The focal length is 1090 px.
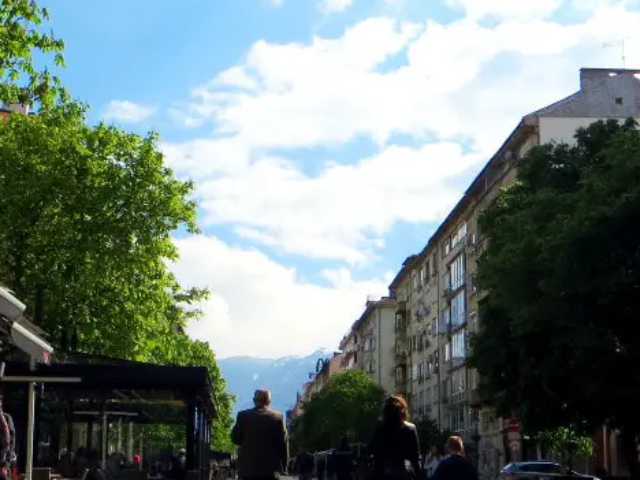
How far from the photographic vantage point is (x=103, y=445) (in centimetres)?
3108

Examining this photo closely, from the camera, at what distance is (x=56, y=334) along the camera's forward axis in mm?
35603

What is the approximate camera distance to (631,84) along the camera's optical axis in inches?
2819

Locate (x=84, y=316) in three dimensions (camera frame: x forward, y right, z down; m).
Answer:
(34.93, -7.70, 2.49)

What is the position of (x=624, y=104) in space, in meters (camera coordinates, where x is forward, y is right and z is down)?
(70.83, 18.83, -8.37)

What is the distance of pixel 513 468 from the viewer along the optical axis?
48.8m

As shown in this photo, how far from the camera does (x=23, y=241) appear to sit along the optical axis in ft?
114

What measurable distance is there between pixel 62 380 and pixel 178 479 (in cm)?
442

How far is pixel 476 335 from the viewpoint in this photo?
3708cm

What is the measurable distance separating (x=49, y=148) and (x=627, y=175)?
18.3 meters

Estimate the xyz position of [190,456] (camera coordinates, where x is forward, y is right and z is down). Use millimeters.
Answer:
(24636, -2962, 4966)

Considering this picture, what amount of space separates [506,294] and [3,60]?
732 inches

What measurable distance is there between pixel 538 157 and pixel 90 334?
16551 millimetres

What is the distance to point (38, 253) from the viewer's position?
3465 centimetres

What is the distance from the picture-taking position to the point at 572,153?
38.7 metres

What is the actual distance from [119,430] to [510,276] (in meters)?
13.8

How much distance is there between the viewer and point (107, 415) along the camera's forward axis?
29410 mm
